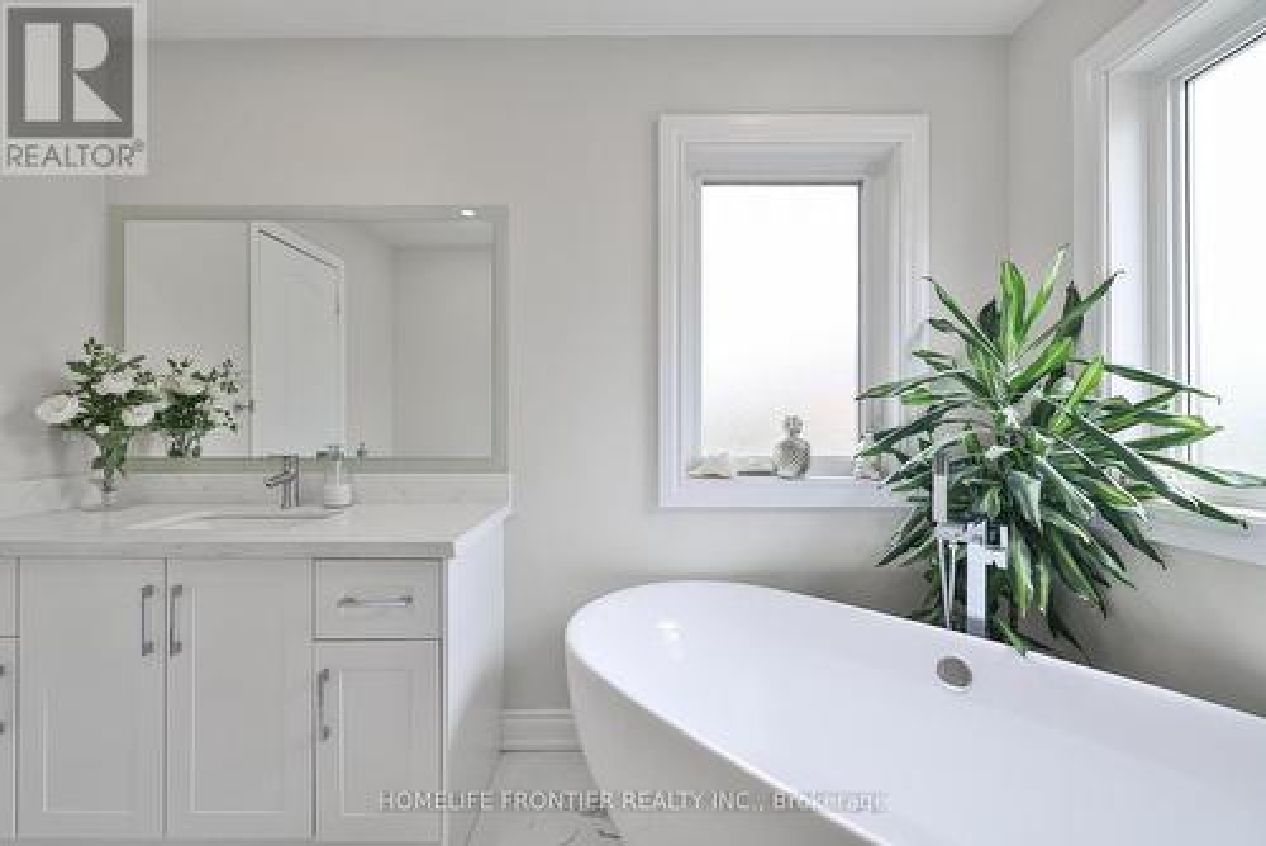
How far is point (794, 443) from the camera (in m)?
2.19
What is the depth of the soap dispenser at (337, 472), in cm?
204.3
